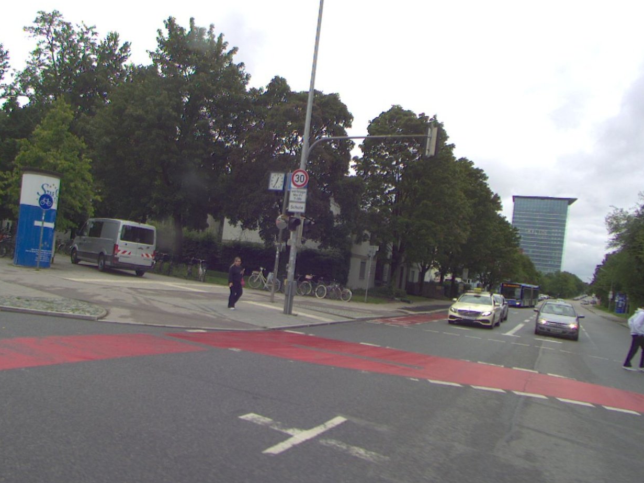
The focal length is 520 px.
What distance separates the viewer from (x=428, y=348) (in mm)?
13014

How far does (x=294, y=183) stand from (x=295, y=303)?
612 centimetres

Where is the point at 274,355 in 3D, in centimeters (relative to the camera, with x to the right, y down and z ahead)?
(-85, 192, 895)

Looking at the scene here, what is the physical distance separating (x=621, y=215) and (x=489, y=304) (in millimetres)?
49815

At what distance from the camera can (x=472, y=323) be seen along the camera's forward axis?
74.8 ft

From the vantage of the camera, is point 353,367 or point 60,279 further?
point 60,279

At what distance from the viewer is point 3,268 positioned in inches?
704

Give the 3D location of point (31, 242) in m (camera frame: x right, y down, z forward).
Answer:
(-11.40, 0.02, 19.29)

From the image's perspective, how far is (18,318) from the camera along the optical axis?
882 centimetres

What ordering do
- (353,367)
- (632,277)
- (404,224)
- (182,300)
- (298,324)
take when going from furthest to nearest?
1. (632,277)
2. (404,224)
3. (182,300)
4. (298,324)
5. (353,367)

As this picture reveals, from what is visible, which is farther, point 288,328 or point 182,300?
point 182,300

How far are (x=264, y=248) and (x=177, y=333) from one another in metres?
28.7

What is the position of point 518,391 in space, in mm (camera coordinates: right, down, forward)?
(3184, 2363, 8677)

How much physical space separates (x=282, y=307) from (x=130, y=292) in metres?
5.68

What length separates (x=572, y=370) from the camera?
12.3m

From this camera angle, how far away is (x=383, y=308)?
2734cm

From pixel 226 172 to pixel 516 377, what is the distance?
23.7 metres

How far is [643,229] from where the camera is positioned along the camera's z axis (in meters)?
52.5

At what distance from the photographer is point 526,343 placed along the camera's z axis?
688 inches

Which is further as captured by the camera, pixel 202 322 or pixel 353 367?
pixel 202 322

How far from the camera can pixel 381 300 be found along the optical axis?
31.8 meters

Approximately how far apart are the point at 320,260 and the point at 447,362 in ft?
83.9

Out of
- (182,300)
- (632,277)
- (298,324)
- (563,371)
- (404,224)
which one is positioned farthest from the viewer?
(632,277)
